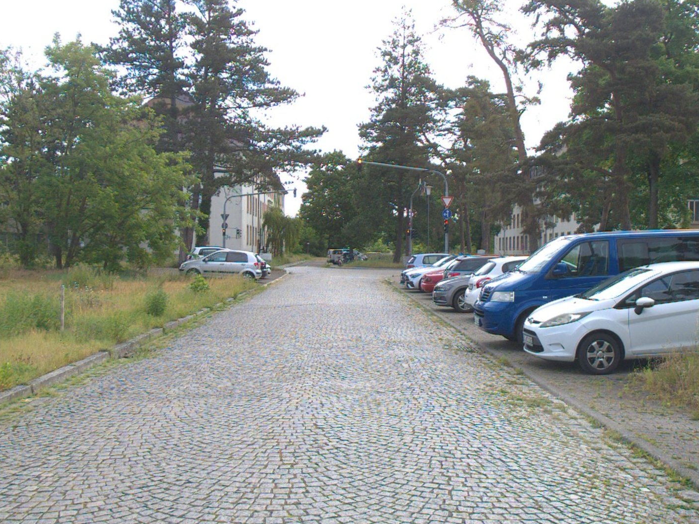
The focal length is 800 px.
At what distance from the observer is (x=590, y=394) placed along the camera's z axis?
9302 millimetres

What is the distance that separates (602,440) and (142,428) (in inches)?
163

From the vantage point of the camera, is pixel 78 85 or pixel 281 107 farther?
pixel 281 107

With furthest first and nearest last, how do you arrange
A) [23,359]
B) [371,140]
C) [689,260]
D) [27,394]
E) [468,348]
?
1. [371,140]
2. [468,348]
3. [689,260]
4. [23,359]
5. [27,394]

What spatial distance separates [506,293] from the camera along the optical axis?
1365 cm

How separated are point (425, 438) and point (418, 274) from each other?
2543cm

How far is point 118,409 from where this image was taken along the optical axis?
803 centimetres

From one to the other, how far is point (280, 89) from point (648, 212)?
92.8ft

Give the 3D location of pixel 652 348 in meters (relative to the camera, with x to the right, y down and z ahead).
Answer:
(4.20, 1.14, 11.05)

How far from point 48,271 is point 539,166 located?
22.5 metres

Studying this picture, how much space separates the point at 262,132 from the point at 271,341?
157ft

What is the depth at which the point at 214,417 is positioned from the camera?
7.37 metres

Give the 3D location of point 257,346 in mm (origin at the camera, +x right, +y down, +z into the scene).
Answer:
(-1522, 1328, 13201)

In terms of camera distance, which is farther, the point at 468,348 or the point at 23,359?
the point at 468,348

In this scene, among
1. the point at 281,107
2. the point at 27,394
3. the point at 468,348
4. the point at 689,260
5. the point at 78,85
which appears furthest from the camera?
the point at 281,107

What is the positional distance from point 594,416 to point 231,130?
48907 mm

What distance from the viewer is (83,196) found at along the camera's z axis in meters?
33.0

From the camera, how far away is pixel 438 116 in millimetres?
75992

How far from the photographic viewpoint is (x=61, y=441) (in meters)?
6.67

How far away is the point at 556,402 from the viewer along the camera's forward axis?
354 inches

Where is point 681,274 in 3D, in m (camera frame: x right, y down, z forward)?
(5.10, 0.19, 12.26)

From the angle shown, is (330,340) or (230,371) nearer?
(230,371)

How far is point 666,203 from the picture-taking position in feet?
162
